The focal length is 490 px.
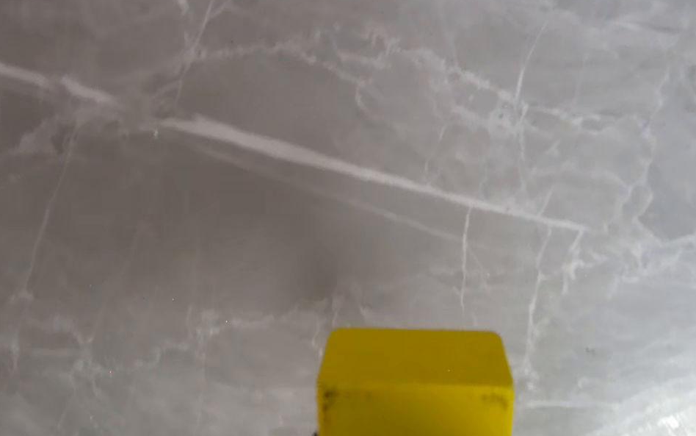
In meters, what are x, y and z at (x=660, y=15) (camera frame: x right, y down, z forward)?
(0.079, -0.048, 0.113)

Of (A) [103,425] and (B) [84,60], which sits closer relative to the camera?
(B) [84,60]

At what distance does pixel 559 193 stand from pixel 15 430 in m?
0.217

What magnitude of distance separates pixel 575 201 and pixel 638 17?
4.7cm

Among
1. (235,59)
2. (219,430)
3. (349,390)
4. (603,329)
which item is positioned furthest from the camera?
(219,430)

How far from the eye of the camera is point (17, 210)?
0.190 meters

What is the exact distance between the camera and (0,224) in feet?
0.634

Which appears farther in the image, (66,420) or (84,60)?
(66,420)

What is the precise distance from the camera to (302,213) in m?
0.156

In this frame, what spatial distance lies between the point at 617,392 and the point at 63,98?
193 mm

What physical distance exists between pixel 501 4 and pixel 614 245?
69 mm

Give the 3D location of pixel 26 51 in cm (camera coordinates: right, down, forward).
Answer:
(-10.3, -5.1, 17.6)

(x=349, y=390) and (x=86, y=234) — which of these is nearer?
(x=349, y=390)

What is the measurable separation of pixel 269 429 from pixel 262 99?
10.3 centimetres

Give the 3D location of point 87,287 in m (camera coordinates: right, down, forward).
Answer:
(-0.089, 0.022, 0.187)

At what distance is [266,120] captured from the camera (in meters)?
0.154

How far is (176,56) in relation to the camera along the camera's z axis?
159 millimetres

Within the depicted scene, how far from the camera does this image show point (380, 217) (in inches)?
5.82

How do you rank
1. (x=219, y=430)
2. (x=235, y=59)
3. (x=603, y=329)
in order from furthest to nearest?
(x=219, y=430) → (x=235, y=59) → (x=603, y=329)

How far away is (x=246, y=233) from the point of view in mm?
163

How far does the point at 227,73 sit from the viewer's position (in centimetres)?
15.5

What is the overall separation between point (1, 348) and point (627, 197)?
22.3 centimetres

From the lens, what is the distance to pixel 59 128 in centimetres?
17.7
